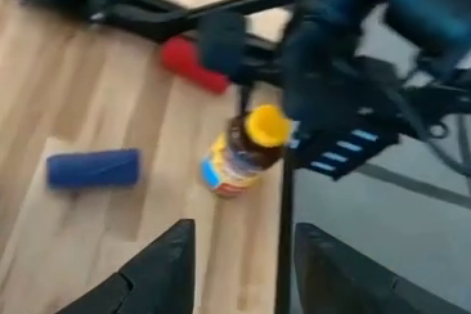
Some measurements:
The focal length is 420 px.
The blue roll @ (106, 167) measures 4 centimetres across.
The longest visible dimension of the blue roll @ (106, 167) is 10 centimetres.
